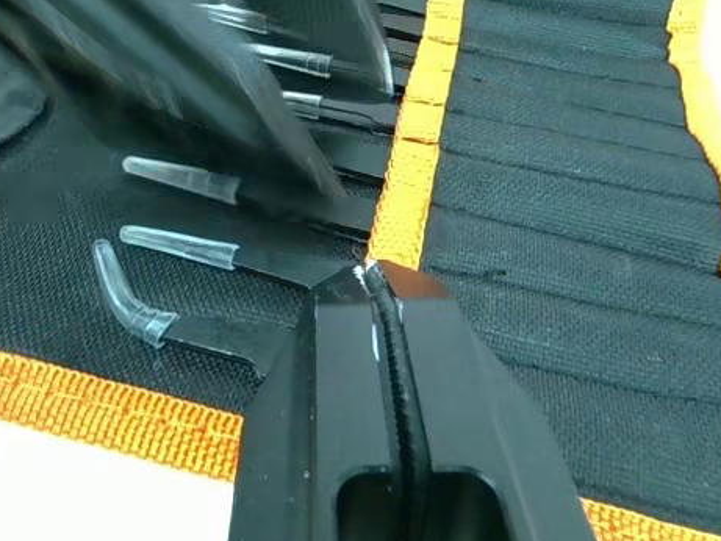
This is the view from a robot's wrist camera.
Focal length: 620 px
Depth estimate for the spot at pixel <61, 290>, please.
10.3cm from the camera.

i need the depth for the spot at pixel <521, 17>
I'd estimate 17.3cm.

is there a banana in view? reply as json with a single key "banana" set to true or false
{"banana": false}

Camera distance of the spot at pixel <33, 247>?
I'd estimate 10.8cm.

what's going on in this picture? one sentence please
a dark gripper is held over a black fabric tool pouch with orange-yellow trim, where several thin dark tools with clear plastic tip covers sit in a row of slots.

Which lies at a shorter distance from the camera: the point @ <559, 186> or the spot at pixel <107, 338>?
It's the spot at pixel <107, 338>.

